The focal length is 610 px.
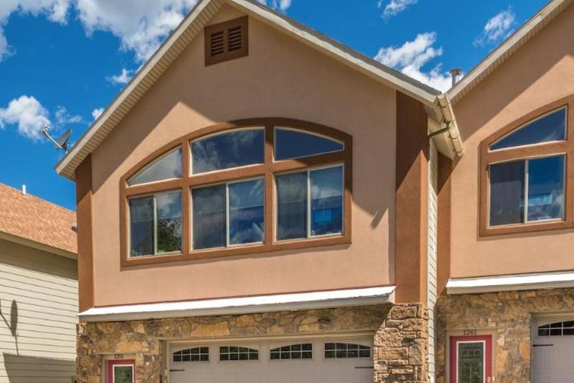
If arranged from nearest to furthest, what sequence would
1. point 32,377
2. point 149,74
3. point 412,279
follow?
point 412,279 → point 149,74 → point 32,377

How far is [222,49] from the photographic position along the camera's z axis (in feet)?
44.9

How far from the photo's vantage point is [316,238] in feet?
40.5

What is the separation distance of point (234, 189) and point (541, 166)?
6.43 metres

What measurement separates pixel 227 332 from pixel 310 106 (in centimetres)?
504

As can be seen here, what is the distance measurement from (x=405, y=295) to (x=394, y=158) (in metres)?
2.62

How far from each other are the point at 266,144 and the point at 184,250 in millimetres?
2997

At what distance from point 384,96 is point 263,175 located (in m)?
2.95

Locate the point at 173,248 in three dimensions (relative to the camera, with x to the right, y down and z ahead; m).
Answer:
(-2.56, 1.28, 13.65)

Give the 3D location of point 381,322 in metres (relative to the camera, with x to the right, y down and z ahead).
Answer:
(1.77, 2.48, 11.57)

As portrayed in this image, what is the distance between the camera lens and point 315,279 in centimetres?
1224

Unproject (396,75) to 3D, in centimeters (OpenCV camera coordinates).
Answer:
(209, -222, 1189)

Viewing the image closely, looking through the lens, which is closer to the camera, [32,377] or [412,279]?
[412,279]

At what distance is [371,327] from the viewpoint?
38.5 ft

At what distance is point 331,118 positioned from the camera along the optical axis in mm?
12473

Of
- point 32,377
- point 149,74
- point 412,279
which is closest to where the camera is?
point 412,279

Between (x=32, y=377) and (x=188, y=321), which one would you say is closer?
(x=188, y=321)

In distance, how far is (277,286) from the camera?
1252 cm

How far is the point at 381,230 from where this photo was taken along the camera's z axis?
11.8 metres

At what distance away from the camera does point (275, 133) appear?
509 inches

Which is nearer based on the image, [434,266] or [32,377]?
[434,266]

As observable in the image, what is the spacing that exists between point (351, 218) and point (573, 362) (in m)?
5.30

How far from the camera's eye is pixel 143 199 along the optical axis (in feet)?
46.2
